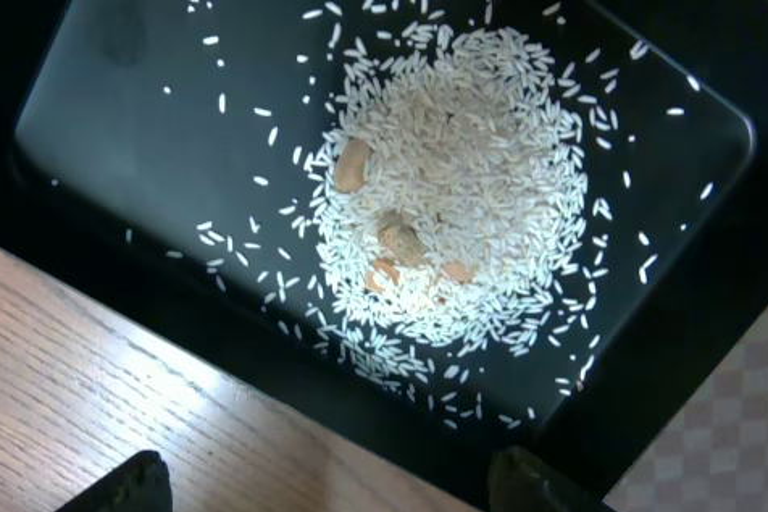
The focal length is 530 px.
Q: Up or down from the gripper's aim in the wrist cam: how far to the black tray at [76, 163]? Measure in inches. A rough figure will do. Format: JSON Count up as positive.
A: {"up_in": 1}
